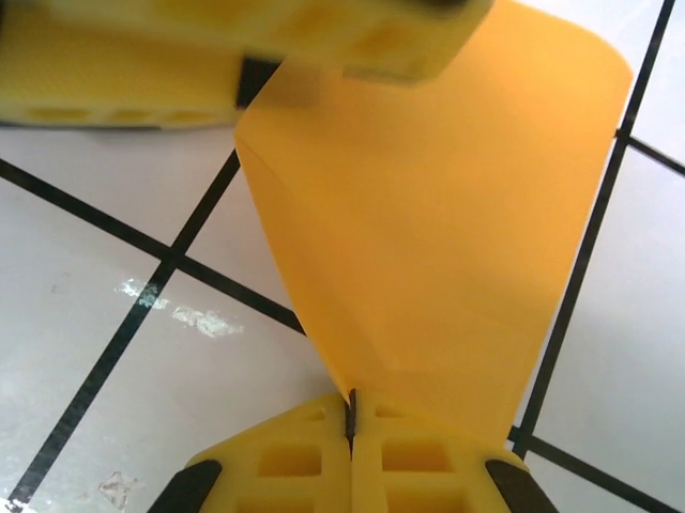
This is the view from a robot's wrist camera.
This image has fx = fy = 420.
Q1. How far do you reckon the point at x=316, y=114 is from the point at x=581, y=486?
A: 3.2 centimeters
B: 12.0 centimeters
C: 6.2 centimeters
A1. B: 12.0 centimeters

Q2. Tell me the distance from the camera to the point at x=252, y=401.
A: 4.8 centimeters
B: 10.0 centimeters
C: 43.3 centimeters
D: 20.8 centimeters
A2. B: 10.0 centimeters

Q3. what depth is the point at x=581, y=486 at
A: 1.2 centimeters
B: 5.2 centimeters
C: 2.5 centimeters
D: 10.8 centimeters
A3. D: 10.8 centimeters

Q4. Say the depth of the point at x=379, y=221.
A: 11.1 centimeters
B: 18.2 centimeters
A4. A: 11.1 centimeters

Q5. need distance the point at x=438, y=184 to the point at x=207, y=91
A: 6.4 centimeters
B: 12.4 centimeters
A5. A: 6.4 centimeters

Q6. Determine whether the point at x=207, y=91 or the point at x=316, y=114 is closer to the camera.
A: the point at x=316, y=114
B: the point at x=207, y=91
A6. B: the point at x=207, y=91

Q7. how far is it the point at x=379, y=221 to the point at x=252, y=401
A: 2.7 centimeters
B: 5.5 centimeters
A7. B: 5.5 centimeters

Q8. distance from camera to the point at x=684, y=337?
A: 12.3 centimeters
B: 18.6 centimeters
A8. A: 12.3 centimeters

